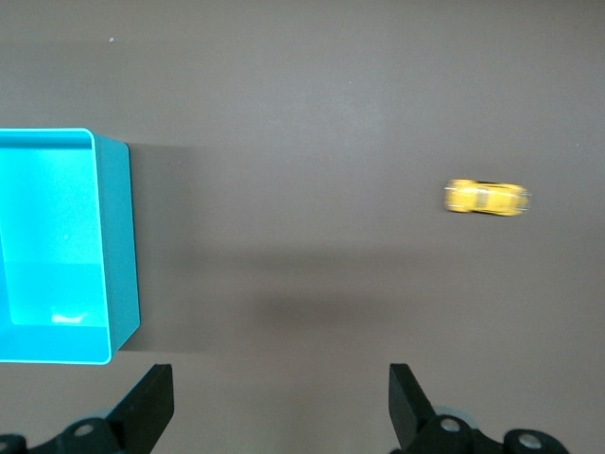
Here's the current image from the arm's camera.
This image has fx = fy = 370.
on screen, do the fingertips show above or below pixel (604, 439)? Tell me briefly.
In the frame, the fingertips are above pixel (604, 439).
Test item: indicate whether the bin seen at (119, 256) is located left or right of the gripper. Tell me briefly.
Easy: left.
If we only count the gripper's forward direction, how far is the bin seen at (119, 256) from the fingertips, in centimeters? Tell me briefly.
36.4 centimetres or so.
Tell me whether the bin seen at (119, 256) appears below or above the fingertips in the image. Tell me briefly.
In the image, the bin seen at (119, 256) is above the fingertips.
